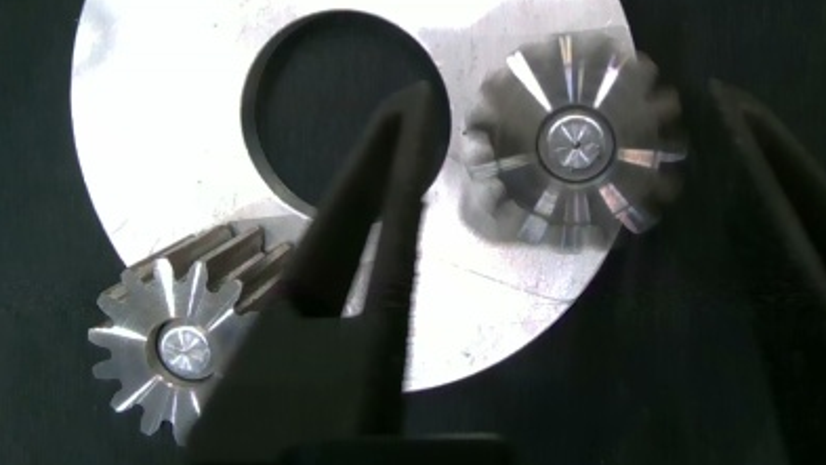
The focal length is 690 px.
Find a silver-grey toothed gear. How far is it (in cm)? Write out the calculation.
Pixel: (576, 146)
Edges: (468, 122), (684, 157)
Apparent size = sqrt((684 - 468)**2 + (157 - 122)**2) = 219 px
Real size ~ 4.3 cm
Depth = focal length * real size / apparent size = 690 * 4.3 / 219 = 13.5 cm
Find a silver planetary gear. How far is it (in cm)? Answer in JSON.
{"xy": [175, 306], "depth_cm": 14.1}
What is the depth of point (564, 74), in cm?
12.8
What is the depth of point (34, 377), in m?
0.185
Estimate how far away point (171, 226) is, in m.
0.166
